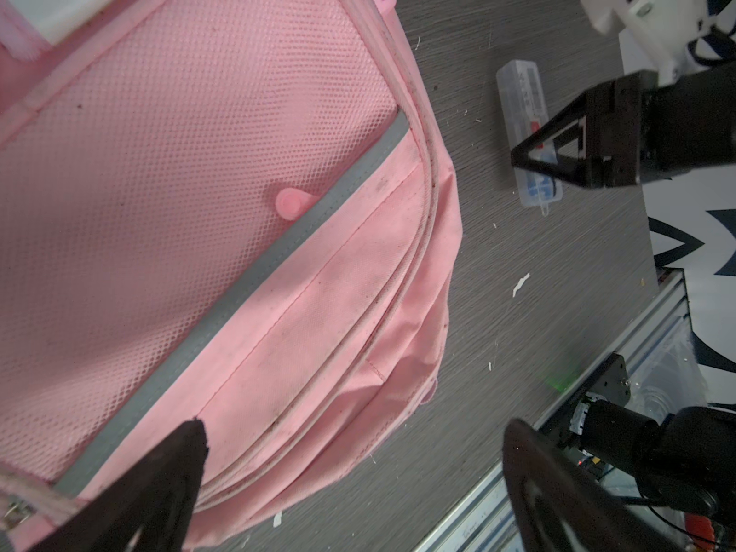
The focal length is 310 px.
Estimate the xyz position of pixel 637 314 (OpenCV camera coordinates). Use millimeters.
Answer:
(390, 51, 479)

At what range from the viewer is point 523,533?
89 mm

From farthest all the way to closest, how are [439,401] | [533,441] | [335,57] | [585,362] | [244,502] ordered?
[585,362]
[439,401]
[244,502]
[335,57]
[533,441]

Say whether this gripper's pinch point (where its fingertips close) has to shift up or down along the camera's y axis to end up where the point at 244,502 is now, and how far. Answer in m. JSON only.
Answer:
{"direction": "down", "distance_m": 0.066}

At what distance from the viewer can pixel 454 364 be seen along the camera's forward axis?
0.313 m

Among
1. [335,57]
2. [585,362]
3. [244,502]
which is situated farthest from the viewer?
[585,362]

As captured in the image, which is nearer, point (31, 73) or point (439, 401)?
point (31, 73)

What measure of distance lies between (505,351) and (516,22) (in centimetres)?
32.4

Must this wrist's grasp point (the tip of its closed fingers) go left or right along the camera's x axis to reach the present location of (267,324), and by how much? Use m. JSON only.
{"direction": "left", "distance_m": 0.040}

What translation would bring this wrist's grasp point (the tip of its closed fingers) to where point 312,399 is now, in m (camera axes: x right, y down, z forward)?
(-0.023, 0.014, 0.070)

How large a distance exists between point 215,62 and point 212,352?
0.112 meters

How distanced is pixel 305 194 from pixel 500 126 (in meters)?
0.268

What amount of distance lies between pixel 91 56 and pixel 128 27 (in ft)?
0.051

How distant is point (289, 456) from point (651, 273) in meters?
0.576

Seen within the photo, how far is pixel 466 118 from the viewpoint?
29.9 centimetres

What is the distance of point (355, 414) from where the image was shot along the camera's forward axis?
200 mm

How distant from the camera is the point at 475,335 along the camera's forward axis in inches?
12.78

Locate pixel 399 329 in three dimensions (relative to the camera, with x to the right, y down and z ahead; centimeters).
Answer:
(2.1, 3.4, 21.7)

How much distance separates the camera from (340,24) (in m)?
0.130

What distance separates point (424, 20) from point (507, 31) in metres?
0.107

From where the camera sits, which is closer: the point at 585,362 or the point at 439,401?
the point at 439,401

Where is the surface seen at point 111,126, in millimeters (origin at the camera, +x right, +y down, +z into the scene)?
(-93, -50, 103)

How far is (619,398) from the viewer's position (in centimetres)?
43.8

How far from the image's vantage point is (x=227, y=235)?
132 mm

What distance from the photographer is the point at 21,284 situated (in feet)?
0.334

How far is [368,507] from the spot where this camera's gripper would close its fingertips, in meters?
0.227
